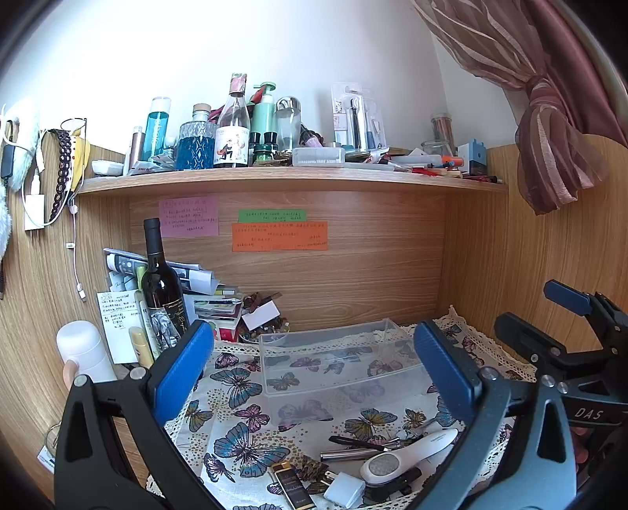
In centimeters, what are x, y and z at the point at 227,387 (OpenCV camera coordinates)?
(-14.6, 22.3, 34.0)

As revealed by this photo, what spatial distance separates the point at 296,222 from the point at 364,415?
39.3 cm

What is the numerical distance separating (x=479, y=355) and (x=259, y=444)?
45.7cm

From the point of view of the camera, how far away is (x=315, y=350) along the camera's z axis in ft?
1.551

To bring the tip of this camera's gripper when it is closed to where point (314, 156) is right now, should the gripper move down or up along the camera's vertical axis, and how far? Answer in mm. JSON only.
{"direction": "up", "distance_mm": 150}

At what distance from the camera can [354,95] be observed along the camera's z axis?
0.436 metres

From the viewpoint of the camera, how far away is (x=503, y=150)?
335mm

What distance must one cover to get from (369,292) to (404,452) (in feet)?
1.330

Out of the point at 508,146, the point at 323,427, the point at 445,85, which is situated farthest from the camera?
the point at 445,85

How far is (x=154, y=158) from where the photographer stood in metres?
0.294

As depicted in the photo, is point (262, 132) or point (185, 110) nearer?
point (262, 132)

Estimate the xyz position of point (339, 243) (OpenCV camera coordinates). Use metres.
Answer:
(0.056, -0.023, 0.540)

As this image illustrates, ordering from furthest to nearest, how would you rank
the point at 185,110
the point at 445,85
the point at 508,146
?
1. the point at 445,85
2. the point at 185,110
3. the point at 508,146

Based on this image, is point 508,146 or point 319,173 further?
point 508,146

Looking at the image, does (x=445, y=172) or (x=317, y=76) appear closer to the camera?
(x=445, y=172)

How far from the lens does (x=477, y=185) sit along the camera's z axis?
1.082 feet

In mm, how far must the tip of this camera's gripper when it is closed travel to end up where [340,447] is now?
245

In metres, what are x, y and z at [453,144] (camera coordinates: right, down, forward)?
(0.328, -0.257, 0.459)

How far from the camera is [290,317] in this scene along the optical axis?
1.809 feet

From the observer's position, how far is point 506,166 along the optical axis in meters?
0.335

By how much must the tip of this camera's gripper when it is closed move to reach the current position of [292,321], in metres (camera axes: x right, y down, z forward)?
(-0.053, 0.124, 0.423)

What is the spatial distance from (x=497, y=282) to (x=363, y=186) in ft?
1.110

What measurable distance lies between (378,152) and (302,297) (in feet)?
1.208

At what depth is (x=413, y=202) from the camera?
0.547m

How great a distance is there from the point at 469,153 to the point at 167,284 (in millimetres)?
603

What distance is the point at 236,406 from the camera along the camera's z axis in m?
0.308

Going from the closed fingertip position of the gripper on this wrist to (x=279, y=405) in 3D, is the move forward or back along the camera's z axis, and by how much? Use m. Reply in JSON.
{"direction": "forward", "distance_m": 0.133}
